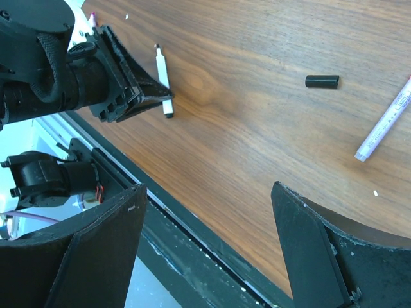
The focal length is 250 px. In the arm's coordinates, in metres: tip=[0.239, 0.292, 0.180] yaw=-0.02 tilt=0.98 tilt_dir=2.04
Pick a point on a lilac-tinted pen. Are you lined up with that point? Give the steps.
Lilac-tinted pen: at (385, 122)
Where the gripper would land if lowered vertically: (293, 166)
Error right in the image ≈ 0.085 m
Error up in the image ≈ 0.045 m
Image right, in the arm's axes = (cos(yaw), sin(yaw)) = (cos(-0.02), sin(-0.02)) = (1.000, -0.020)
Image up, in the arm's axes = (-sin(yaw), cos(yaw)) = (0.020, 1.000)
Move = error right × image right + error up × image up = 0.085 × (1.000, -0.020) + 0.045 × (0.020, 1.000) = (0.086, 0.043) m
Goal = tip + move = (0.239, 0.292) + (0.086, 0.043) = (0.325, 0.335) m
Length of the move = √(0.086² + 0.043²) = 0.096 m
Lined up (within 0.02 m)? 0.096 ≥ 0.02, so no
